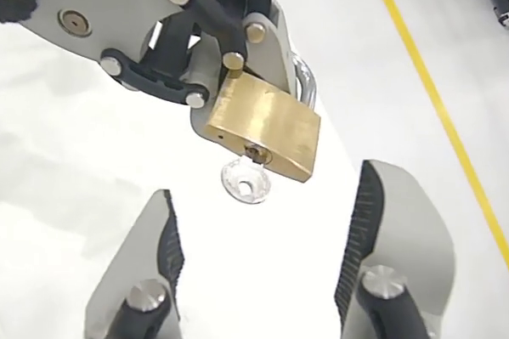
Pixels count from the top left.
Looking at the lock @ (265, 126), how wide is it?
30 millimetres.

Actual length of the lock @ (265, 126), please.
45 millimetres.

